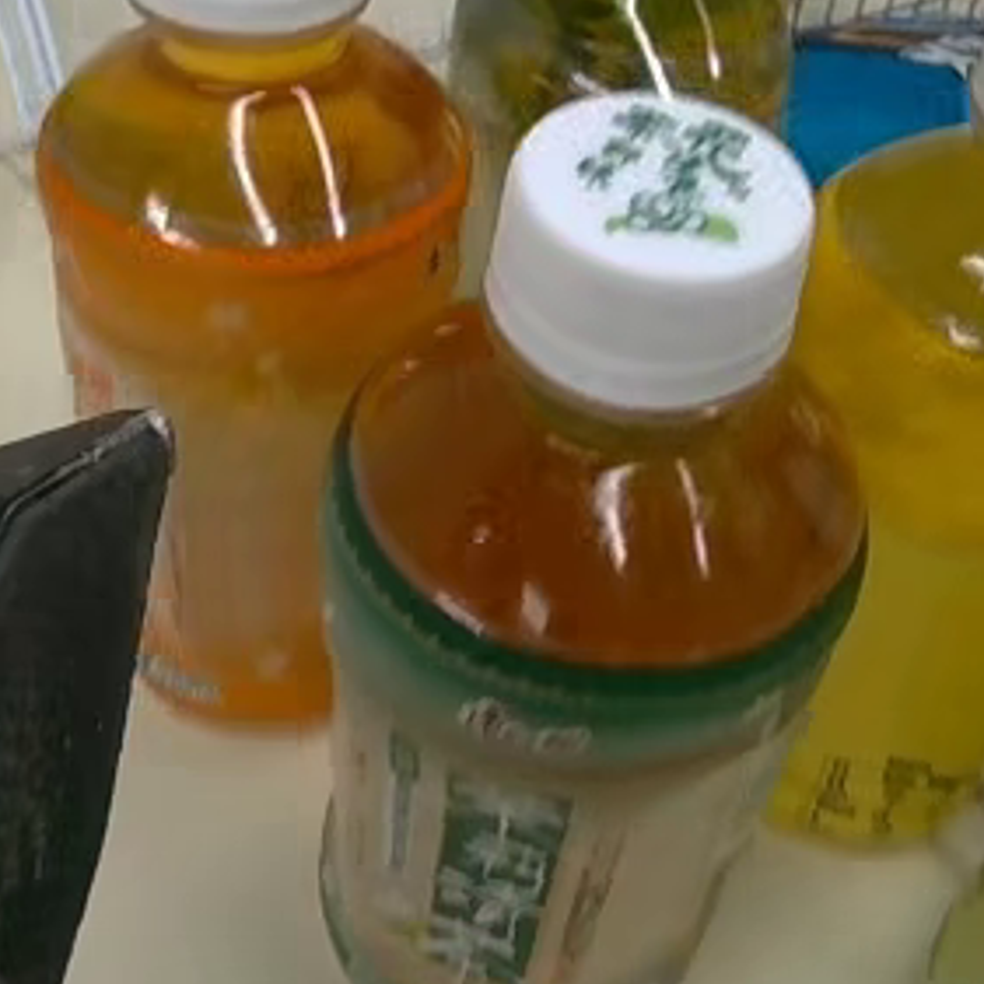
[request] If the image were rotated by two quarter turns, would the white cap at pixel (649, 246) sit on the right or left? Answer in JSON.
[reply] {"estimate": "left"}
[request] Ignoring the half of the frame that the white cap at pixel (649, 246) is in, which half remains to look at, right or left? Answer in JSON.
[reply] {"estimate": "left"}
